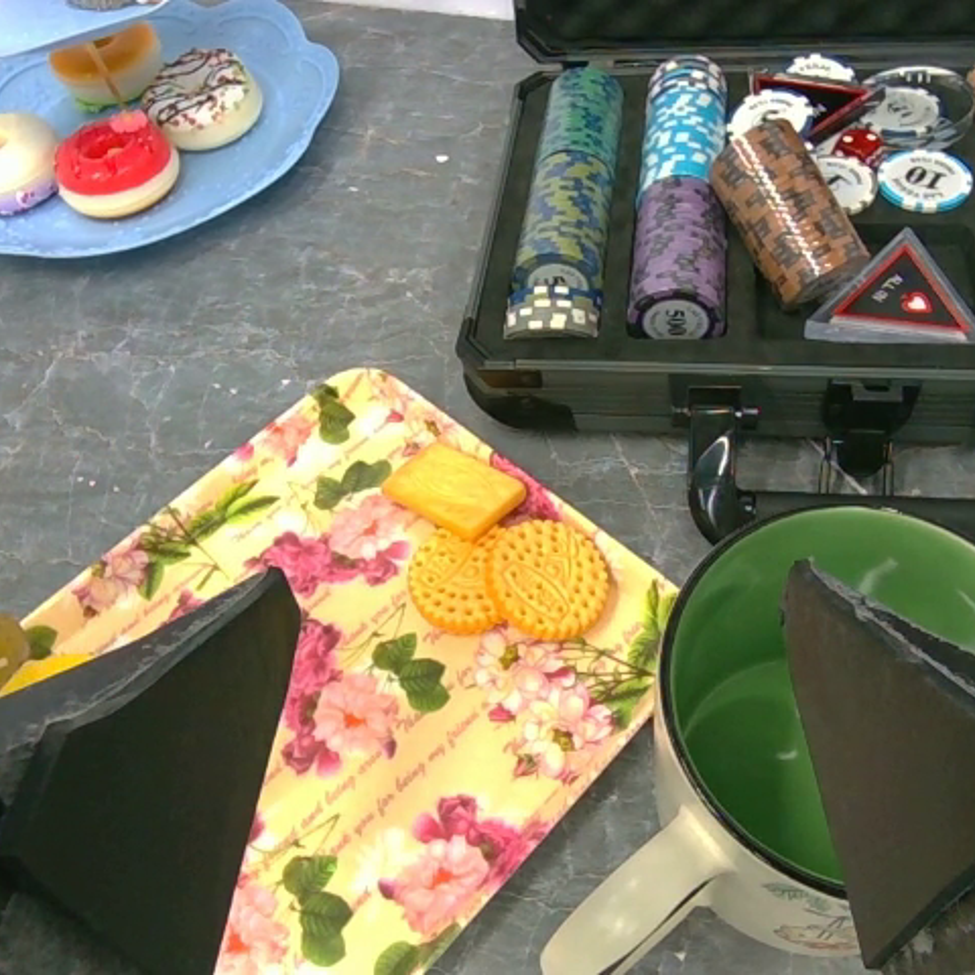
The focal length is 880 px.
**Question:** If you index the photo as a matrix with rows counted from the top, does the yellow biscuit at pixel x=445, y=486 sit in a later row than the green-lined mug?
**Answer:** no

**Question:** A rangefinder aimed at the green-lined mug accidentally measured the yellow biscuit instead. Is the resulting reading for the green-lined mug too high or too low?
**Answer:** too high

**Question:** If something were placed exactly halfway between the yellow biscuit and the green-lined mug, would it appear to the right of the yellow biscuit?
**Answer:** yes

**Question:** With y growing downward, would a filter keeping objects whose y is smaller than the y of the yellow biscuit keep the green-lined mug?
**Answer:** no

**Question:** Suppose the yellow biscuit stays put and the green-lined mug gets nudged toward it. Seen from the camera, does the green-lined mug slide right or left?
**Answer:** left

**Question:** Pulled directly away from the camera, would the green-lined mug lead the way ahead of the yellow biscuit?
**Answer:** no

